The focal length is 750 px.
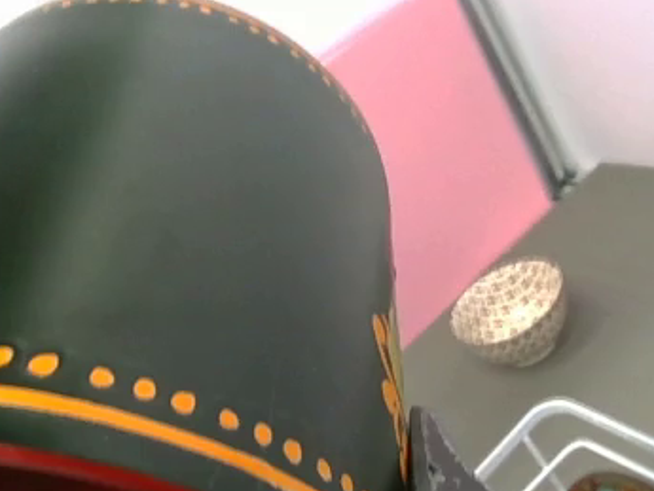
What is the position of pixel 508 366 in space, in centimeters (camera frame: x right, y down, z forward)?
(17.6, 11.7, 70.0)

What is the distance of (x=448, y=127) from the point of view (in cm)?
85.6

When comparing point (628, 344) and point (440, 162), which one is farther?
point (440, 162)

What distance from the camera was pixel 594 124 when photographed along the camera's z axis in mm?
885

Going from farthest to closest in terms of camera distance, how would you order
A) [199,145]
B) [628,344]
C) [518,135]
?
1. [518,135]
2. [628,344]
3. [199,145]

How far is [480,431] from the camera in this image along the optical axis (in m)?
0.651

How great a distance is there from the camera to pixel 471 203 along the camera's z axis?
34.83 inches

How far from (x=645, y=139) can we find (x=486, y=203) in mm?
195

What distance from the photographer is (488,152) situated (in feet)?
2.905

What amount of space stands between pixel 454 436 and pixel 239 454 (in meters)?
0.620

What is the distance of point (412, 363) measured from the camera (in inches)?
31.42

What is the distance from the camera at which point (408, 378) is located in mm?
783

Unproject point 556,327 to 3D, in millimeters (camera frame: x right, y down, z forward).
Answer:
(208, 73, 654)

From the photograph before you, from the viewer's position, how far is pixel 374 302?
12.3 centimetres

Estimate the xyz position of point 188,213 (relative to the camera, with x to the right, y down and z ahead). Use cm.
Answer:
(-1.8, -0.4, 10.0)

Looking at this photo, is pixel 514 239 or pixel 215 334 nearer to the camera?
pixel 215 334

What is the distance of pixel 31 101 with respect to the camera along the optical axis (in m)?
0.112

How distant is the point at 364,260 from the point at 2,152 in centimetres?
5.5

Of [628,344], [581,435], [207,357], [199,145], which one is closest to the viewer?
[207,357]

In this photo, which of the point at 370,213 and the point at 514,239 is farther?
the point at 514,239

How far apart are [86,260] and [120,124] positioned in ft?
0.089

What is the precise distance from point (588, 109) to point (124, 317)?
0.877m

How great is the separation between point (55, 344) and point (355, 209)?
0.062 m
